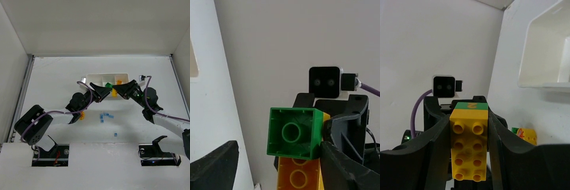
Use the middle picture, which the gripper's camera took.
What's the grasp width for the green brick at [290, 133]? Round it. Don't use digits.

Four centimetres.

